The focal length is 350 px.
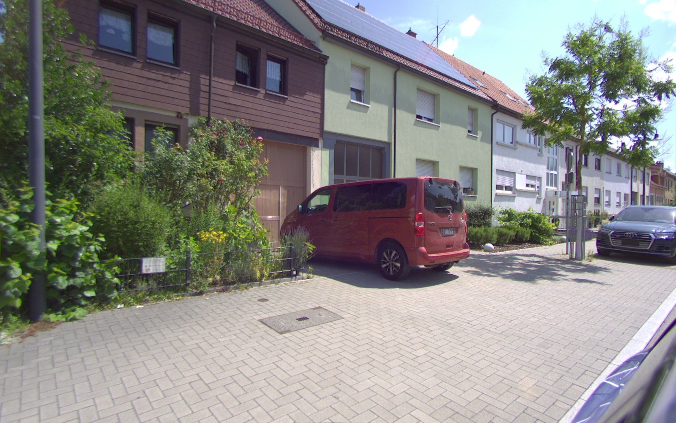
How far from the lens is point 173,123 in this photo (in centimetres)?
875

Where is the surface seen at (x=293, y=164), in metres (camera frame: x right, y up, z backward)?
(-1.30, 1.33, -11.25)

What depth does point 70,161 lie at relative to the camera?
5663mm

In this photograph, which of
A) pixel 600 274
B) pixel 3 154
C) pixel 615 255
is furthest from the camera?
pixel 615 255

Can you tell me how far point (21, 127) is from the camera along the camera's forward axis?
4.96 metres

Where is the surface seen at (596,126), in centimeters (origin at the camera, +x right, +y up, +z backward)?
(846, 251, -1123)

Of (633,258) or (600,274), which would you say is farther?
(633,258)

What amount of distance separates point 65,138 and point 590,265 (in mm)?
11373

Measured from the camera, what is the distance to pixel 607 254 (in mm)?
10940

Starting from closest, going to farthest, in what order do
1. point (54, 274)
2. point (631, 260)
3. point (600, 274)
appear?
point (54, 274)
point (600, 274)
point (631, 260)

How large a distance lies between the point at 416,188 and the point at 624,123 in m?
7.95

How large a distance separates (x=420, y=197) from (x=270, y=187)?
5.72 meters

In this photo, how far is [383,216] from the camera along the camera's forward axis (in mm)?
6682

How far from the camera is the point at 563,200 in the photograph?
2538cm

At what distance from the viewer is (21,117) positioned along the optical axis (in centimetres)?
493

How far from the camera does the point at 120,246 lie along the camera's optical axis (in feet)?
15.9

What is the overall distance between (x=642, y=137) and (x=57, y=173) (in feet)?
42.8

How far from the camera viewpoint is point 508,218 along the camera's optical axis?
15193mm

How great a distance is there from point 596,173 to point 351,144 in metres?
28.1

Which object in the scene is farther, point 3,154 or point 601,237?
point 601,237

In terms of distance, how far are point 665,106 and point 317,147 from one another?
948 cm

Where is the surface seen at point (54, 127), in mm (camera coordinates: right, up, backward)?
(-4196, 1152, -5258)
